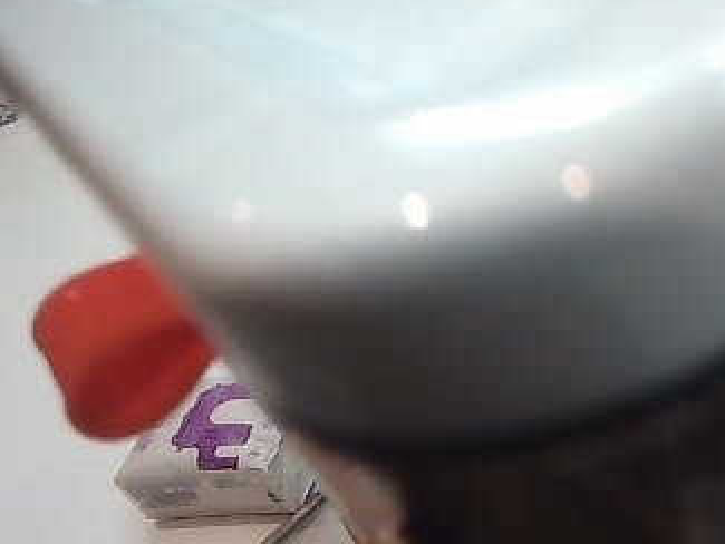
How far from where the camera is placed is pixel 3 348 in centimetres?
60.7

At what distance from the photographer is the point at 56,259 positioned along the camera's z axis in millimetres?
663

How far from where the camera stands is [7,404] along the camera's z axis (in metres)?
0.556

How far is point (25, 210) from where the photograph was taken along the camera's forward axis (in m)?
0.748

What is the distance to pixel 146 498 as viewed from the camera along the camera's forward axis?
0.414m

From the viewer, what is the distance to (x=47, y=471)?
494 millimetres

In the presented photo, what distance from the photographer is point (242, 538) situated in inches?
15.72

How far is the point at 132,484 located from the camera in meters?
0.411

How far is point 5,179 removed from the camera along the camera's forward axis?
0.815 m
